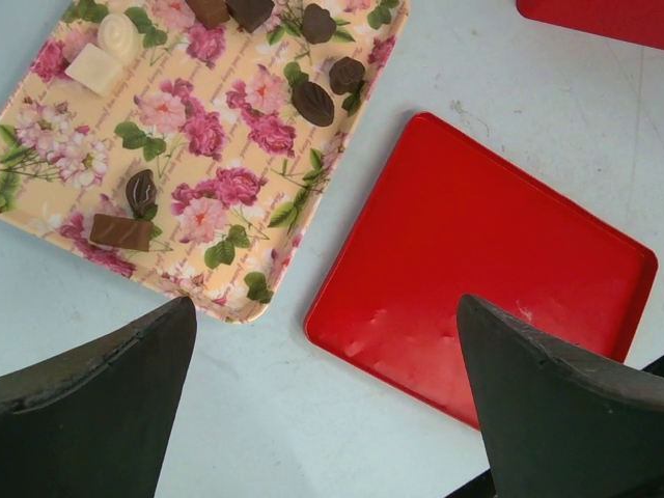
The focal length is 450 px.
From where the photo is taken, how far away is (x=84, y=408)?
0.267ft

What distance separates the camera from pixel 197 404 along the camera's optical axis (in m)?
0.306

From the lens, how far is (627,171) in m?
0.394

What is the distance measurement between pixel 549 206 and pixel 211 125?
28.0 centimetres

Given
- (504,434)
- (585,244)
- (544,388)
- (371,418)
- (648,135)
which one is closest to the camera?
(544,388)

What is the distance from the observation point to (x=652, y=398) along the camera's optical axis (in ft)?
0.207

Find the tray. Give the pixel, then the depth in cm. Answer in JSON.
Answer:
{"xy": [480, 249], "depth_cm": 35.7}

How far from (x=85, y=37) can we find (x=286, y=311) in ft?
0.794

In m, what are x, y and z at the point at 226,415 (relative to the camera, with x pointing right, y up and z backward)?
(-0.073, -0.116, -0.309)

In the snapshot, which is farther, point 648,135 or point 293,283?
point 648,135

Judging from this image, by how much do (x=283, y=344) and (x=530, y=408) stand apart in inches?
9.52

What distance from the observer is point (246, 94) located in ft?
1.093

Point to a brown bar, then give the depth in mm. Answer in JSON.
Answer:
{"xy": [120, 231], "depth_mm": 296}

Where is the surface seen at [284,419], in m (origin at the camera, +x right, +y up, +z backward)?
(-0.034, -0.121, -0.316)

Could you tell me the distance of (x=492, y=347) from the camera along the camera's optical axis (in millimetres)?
117

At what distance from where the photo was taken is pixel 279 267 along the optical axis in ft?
1.037

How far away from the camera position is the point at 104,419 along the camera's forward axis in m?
0.088

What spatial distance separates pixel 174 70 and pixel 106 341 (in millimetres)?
278

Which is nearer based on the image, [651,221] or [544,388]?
[544,388]
